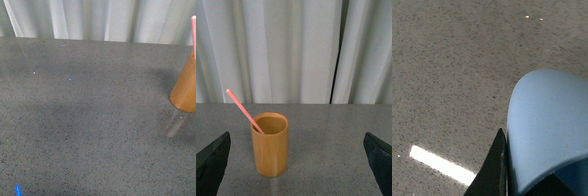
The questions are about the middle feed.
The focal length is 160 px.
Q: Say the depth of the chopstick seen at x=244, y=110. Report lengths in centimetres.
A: approx. 32cm
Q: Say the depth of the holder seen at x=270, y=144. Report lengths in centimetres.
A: approx. 32cm
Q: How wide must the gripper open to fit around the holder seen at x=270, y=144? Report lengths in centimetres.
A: approx. 8cm
